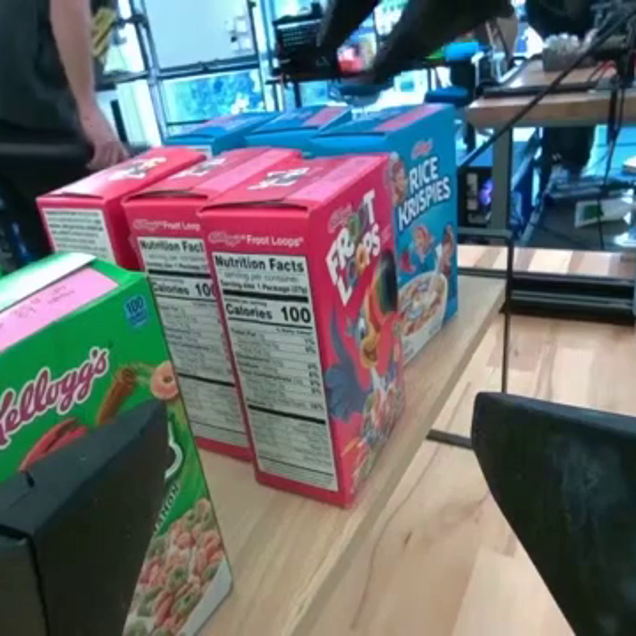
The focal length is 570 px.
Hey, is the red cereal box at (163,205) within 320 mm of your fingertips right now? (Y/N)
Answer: Y
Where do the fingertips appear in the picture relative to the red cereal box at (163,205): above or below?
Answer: below
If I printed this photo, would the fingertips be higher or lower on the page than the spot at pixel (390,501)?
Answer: higher
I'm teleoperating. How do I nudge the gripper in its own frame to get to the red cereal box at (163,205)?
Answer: left: 49 mm, then up: 24 mm, then forward: 120 mm
